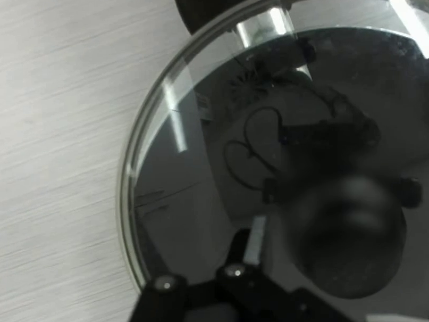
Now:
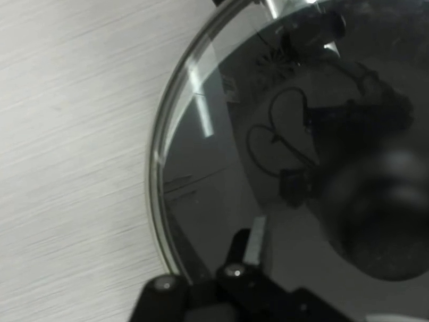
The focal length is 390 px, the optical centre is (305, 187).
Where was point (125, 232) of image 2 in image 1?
[96, 246]
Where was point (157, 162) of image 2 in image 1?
[129, 176]
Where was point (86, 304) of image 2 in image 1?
[54, 317]
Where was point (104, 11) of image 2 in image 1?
[81, 28]
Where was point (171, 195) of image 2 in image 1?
[140, 213]
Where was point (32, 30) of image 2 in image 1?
[8, 44]
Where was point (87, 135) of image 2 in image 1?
[61, 148]
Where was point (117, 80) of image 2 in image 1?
[92, 95]
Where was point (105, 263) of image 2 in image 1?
[75, 276]
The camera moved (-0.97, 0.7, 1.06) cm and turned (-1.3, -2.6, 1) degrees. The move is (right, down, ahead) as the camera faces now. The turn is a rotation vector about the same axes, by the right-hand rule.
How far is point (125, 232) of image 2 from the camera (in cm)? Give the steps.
In image 1: (96, 246)
Lens distortion: small
Without the rotation = (96, 246) rotated by (1.3, 2.6, -1) degrees = (120, 239)
Parallax in y = 239 − 232 = 7 px, too small to triangulate
Estimated depth ≈ 34.5 cm
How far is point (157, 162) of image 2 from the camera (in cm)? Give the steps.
In image 1: (129, 176)
Lens distortion: small
Without the rotation = (129, 176) rotated by (1.3, 2.6, -1) degrees = (150, 170)
Parallax in y = 170 − 162 = 8 px, too small to triangulate
Estimated depth ≈ 22.2 cm
